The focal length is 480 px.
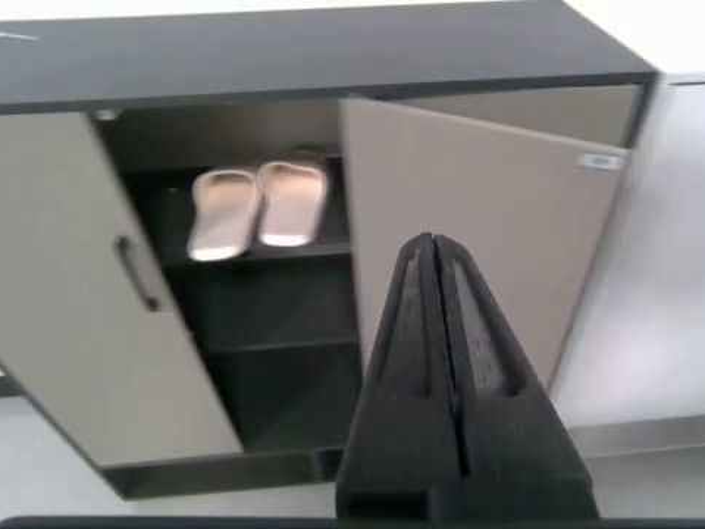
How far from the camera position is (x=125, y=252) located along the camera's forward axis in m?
0.420

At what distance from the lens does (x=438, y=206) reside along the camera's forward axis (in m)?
0.347

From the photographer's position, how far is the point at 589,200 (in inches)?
11.19

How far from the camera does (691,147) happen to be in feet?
1.188

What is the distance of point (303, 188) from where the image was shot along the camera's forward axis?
1.658 feet

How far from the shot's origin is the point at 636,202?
1.295ft

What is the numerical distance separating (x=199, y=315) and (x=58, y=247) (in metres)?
0.244

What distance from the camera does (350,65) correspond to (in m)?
0.353

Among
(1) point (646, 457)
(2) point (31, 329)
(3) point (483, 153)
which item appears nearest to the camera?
(3) point (483, 153)

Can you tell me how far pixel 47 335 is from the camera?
485mm

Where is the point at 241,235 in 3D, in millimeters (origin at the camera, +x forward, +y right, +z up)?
(459, -101, 26)

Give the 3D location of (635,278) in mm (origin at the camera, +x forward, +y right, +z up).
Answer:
(461, 284, -14)

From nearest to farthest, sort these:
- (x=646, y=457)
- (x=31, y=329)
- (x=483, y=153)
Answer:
(x=483, y=153)
(x=31, y=329)
(x=646, y=457)

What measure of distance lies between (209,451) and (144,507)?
18.9 centimetres

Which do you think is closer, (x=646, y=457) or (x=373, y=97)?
(x=373, y=97)

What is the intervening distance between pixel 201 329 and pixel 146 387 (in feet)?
0.327

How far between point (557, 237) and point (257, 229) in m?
0.283

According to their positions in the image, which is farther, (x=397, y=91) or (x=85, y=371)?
(x=85, y=371)

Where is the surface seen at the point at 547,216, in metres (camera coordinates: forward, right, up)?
(0.306, 0.127, 0.031)

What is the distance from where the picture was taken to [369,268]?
0.432 m

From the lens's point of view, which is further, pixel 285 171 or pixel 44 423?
pixel 44 423

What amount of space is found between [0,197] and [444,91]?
33.6 cm

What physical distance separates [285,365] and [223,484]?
0.647 feet
